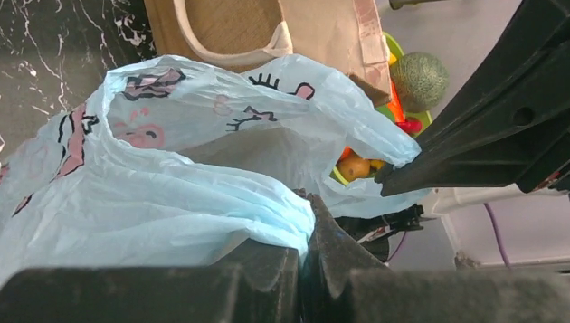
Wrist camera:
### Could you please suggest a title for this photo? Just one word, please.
Groceries

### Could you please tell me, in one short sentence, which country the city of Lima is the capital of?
Lima is the capital of Peru.

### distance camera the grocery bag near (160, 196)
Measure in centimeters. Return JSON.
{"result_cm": 13.8}

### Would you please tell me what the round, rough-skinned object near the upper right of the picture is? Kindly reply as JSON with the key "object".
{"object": "melon"}

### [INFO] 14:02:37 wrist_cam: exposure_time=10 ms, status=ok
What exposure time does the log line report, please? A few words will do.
10 ms

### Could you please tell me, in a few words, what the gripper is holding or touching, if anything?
A light blue plastic bag

